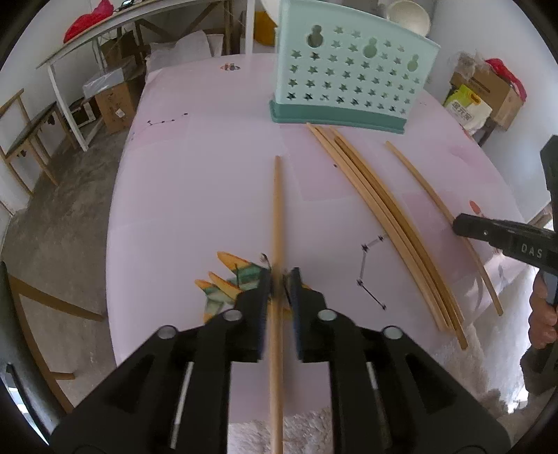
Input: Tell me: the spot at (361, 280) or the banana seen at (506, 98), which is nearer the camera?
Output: No banana in this image
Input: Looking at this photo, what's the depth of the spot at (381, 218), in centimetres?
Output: Approx. 16.2 cm
